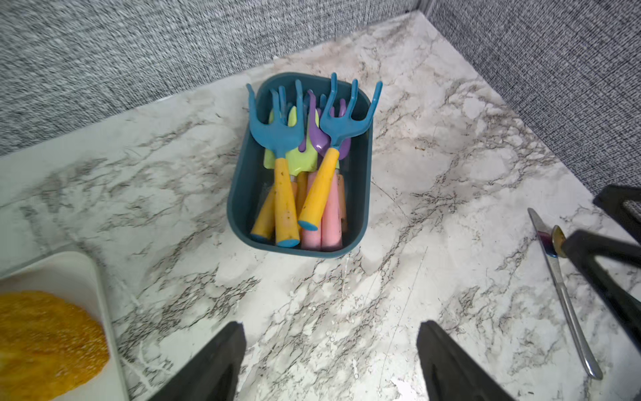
Using depth, how far is pixel (467, 113) from pixel (163, 271)? Give it in inches. Roughly is fine. -> Around 21in.
distance from pixel (571, 36) to pixel (488, 81)? Give it in inches. Roughly is fine. -> ~5in
Is pixel (332, 215) further away from the camera than pixel (571, 36)? -> No.
What's the range from the camera to pixel (488, 81)? Give it in inches. Roughly is fine. -> I'd estimate 19in.
Roughly how far is pixel (197, 323) from pixel (332, 215) in the actual scene? Give it in inches. Roughly is fine. -> The distance is about 8in.
is pixel (197, 323) further away than 6.3in from cam -> Yes.
Is it pixel (163, 271) or pixel (467, 113) that's closer to the camera? -> I'd say pixel (163, 271).
